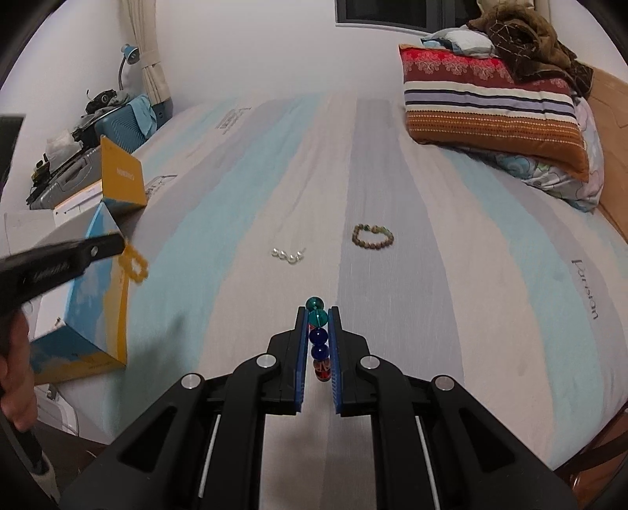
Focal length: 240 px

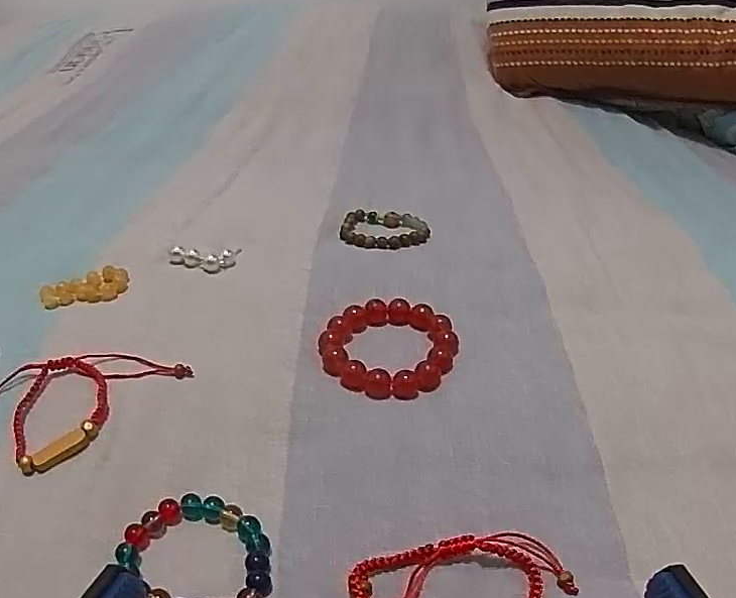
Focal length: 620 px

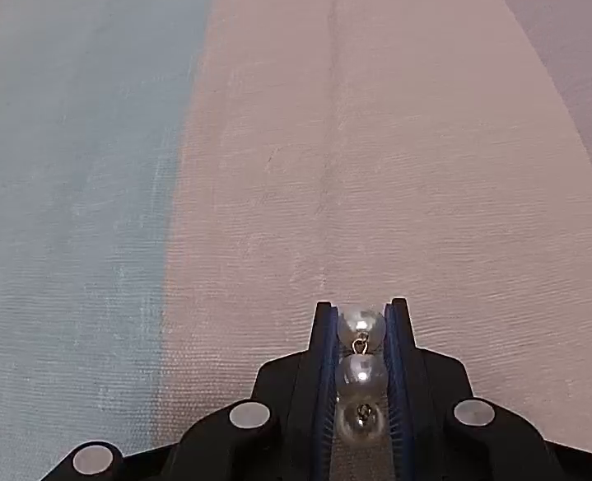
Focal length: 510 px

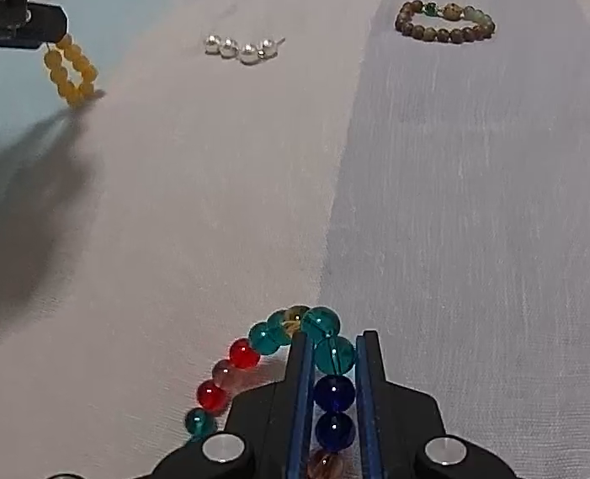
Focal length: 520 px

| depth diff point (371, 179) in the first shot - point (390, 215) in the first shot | 10.0 cm |
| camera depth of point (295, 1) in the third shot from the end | 120.3 cm |
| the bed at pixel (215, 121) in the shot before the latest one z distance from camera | 18.2 cm |
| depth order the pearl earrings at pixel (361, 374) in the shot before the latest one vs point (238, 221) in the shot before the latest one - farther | point (238, 221) in the shot before the latest one |
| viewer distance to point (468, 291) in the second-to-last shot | 14.1 cm |
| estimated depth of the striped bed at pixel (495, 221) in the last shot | 19.5 cm |
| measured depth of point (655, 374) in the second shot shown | 32.3 cm |
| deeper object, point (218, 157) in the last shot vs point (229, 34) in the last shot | point (229, 34) in the last shot |
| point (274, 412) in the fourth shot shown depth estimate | 8.8 cm |
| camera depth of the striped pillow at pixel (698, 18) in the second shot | 70.1 cm |
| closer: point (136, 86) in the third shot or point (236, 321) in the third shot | point (236, 321) in the third shot |
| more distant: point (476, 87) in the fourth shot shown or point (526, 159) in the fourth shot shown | point (476, 87) in the fourth shot shown |
